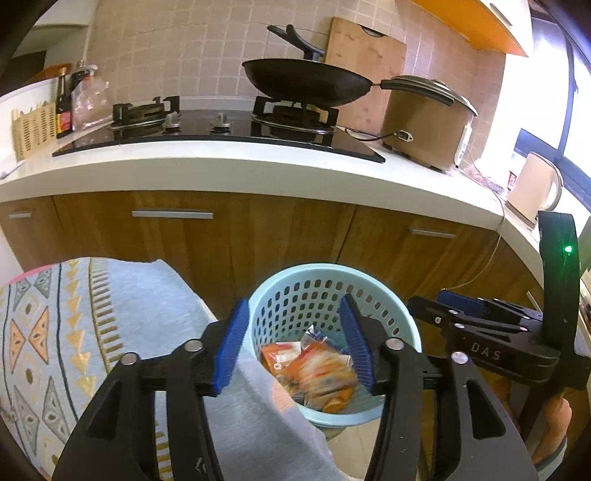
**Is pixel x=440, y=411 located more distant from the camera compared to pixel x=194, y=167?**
no

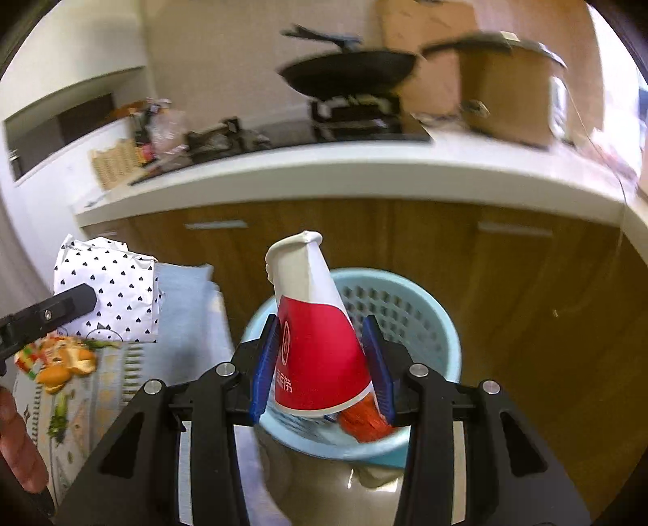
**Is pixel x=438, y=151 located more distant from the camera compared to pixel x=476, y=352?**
no

